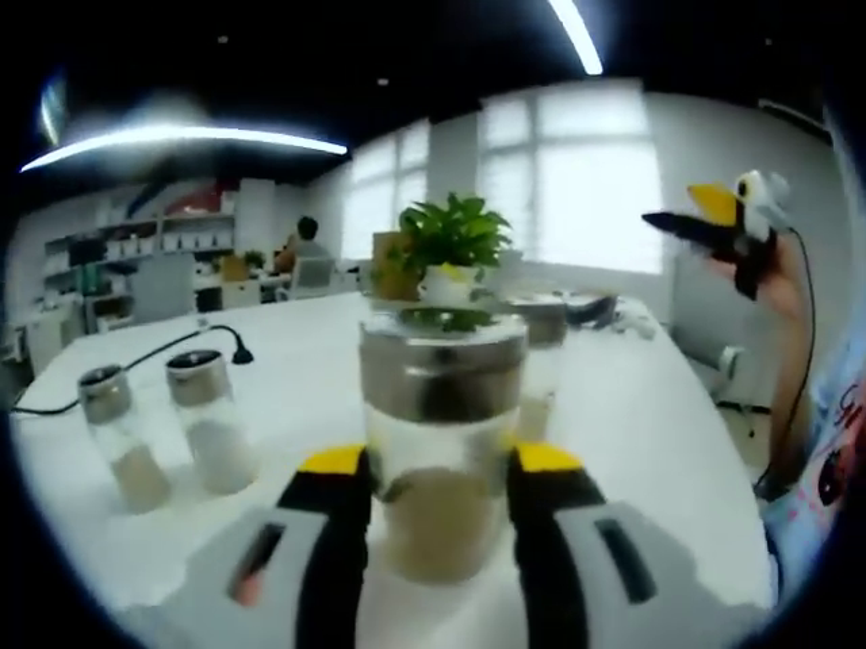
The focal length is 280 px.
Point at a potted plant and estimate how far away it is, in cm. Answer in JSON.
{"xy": [455, 239], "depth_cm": 83.4}
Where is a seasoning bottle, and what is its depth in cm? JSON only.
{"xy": [226, 465], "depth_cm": 12.3}
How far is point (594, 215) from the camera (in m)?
1.90
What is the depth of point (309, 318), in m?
0.68
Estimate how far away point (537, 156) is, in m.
2.10
